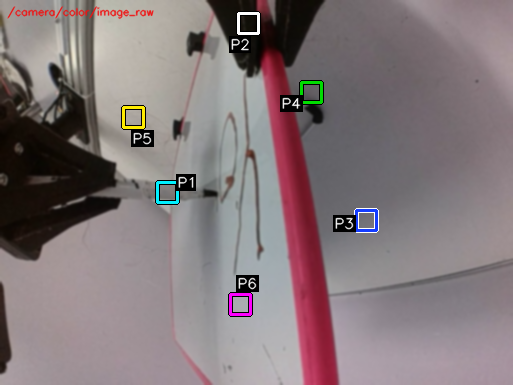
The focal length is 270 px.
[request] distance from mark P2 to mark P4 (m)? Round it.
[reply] About 0.22 m
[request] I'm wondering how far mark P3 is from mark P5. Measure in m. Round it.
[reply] About 0.44 m
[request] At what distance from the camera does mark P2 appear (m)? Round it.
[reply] About 0.07 m
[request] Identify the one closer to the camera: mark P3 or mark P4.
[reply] Mark P4
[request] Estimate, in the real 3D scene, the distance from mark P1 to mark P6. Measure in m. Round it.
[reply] About 0.07 m
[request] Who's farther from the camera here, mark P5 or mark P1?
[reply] Mark P5
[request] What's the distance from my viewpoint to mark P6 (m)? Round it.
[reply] About 0.10 m
